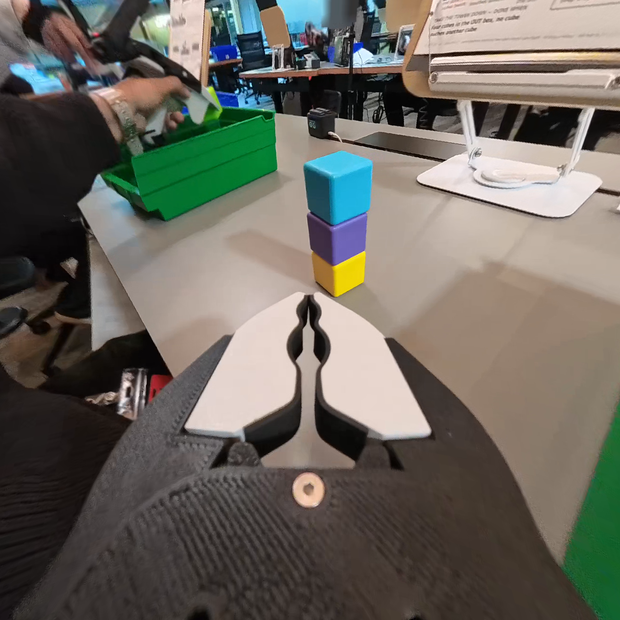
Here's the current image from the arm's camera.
quick check: the green bin @ 201,171 or point 554,20 closer to cam? Point 554,20 is closer.
What's the depth of point 89,563 in this frame? Roughly is fine. Its depth is about 41 millimeters.
Figure out whether the sheet @ 494,25 or the lime cube @ 212,115 is nearer the camera. The sheet is nearer.
